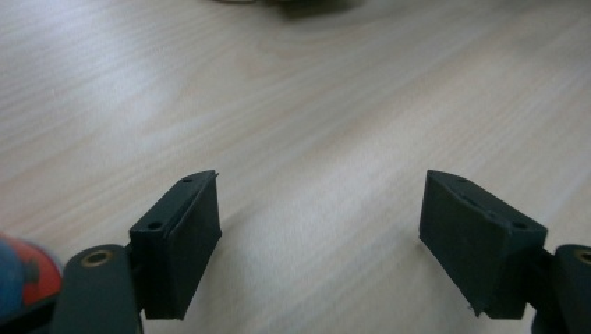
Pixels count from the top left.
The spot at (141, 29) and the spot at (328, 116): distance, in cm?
Around 12.8 cm, point to point.
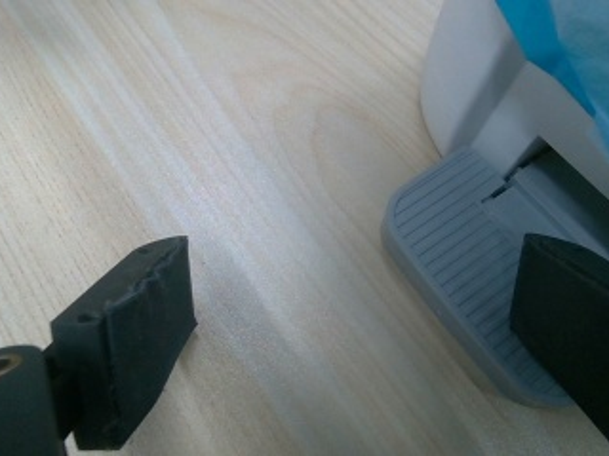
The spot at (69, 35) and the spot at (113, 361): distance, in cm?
Around 13.7 cm, point to point.
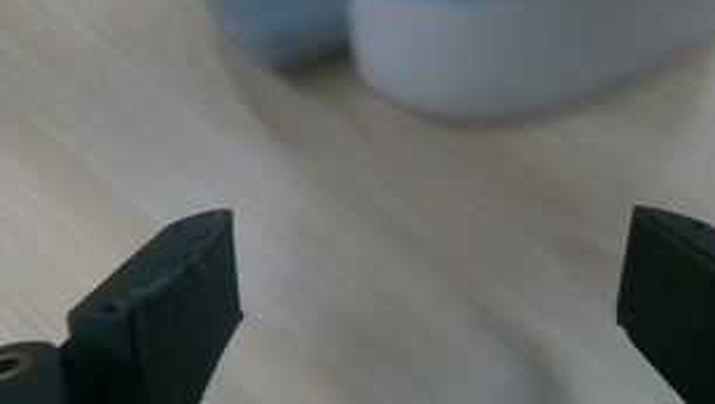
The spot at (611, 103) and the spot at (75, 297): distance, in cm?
Around 17.8 cm, point to point.
